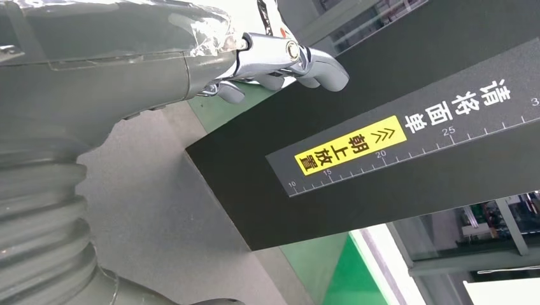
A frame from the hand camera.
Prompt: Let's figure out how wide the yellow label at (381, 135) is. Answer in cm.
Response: around 1.9 centimeters

